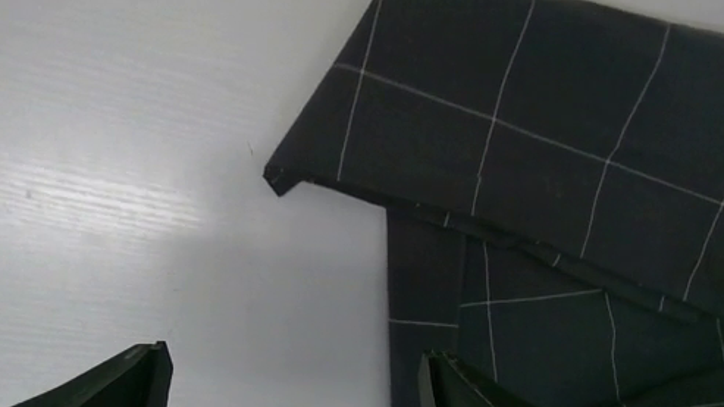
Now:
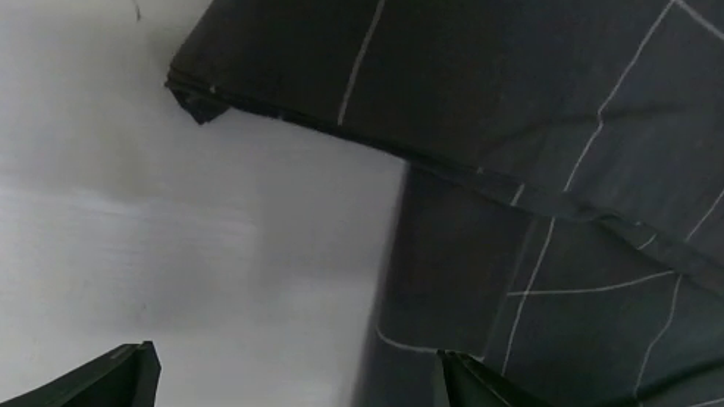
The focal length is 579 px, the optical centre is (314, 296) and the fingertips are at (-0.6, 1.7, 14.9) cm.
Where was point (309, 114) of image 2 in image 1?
[324, 176]
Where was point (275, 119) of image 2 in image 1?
[311, 184]
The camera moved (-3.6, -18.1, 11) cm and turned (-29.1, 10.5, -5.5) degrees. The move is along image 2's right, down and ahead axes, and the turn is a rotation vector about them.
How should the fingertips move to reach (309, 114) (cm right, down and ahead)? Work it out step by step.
Same point in image 1: (324, 176)
Lens distortion: small
With the camera's turn undone = (324, 176) rotated by (29.1, -10.5, 5.5) degrees = (234, -213)
Disparity in y = -213 - 114 = -327 px
Pixels from centre = -213 - 296 = -509 px
Depth = (focal length * move down - pixels from centre * move ahead) / disparity = (579 * (-18.1) - (-509) * 11) / (-327) = (-10479.9 - (-5599)) / (-327) = -4880.9 / (-327) = 14.9 cm
Right of the camera = (x - centre x) * depth / focal length = (309 - 314) * 14.9 / 579 = -0.1 cm
Down from the camera = (y - centre y) * depth / focal length = (114 - 296) * 14.9 / 579 = -4.7 cm
Offset = (right, down, depth) - fingertips = (-0.1, -4.7, 14.9) - (-0.6, 1.7, 14.9) = (0.5, -6.4, 0.0) cm
Between the fingers? no
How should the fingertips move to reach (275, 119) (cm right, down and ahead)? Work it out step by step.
Same point in image 1: (311, 184)
Lens distortion: small
With the camera's turn undone = (311, 184) rotated by (29.1, -10.5, 5.5) degrees = (216, -203)
Disparity in y = -203 - 119 = -322 px
Pixels from centre = -203 - 296 = -499 px
Depth = (focal length * move down - pixels from centre * move ahead) / disparity = (579 * (-18.1) - (-499) * 11) / (-322) = (-10479.9 - (-5489)) / (-322) = -4990.9 / (-322) = 15.5 cm
Right of the camera = (x - centre x) * depth / focal length = (275 - 314) * 15.5 / 579 = -1.0 cm
Down from the camera = (y - centre y) * depth / focal length = (119 - 296) * 15.5 / 579 = -4.7 cm
Offset = (right, down, depth) - fingertips = (-1.0, -4.7, 15.5) - (-0.6, 1.7, 14.9) = (-0.4, -6.4, 0.6) cm
Between the fingers? no
